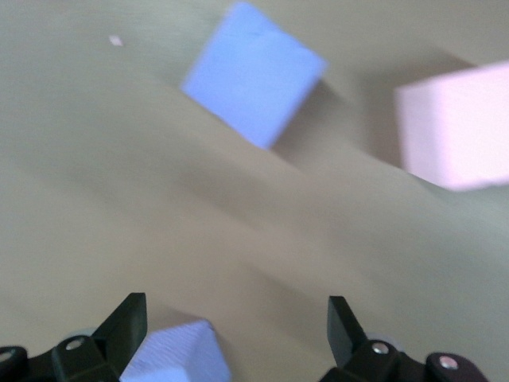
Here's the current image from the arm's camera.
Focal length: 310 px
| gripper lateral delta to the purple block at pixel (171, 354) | Left 58 mm |
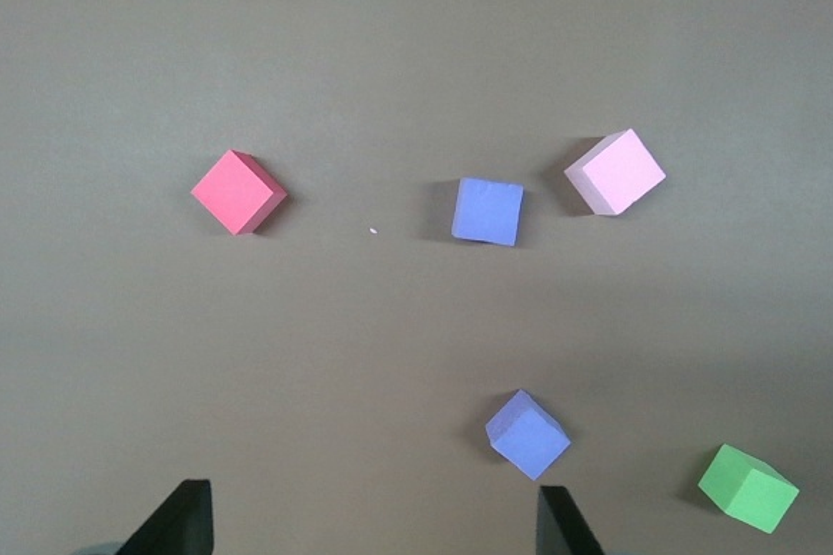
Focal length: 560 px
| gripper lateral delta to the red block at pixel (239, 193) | Left 160 mm |
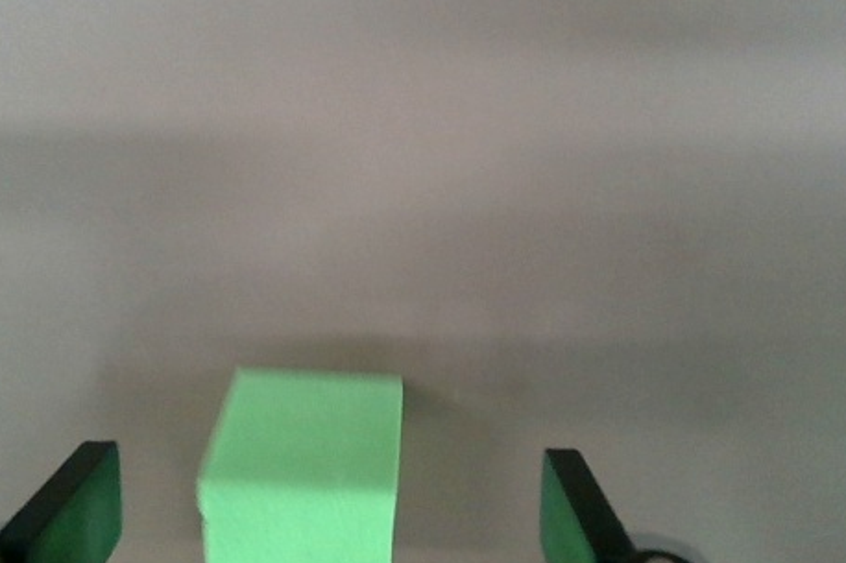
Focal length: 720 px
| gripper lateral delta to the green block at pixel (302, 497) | Left 11 mm |
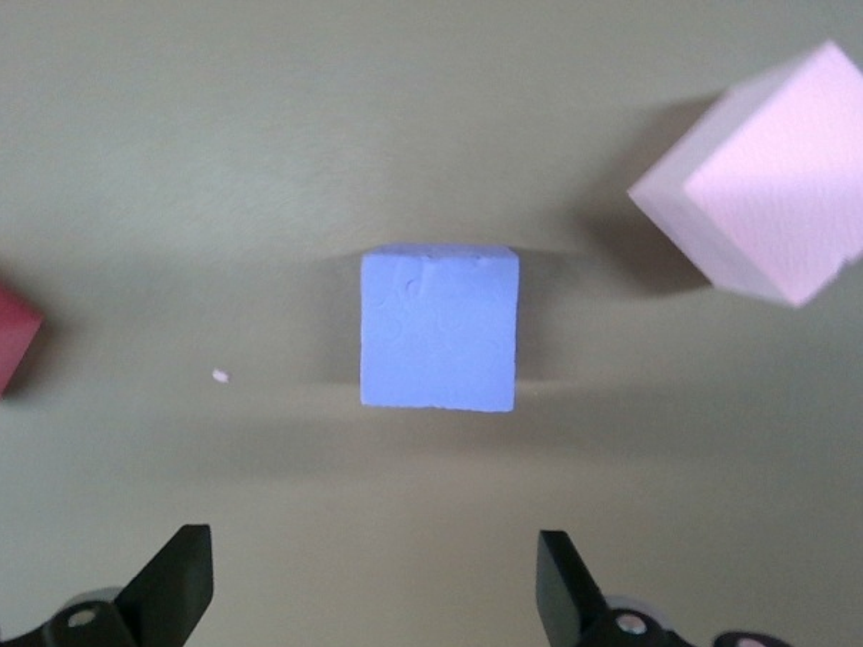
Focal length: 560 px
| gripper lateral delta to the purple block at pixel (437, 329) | Right 20 mm |
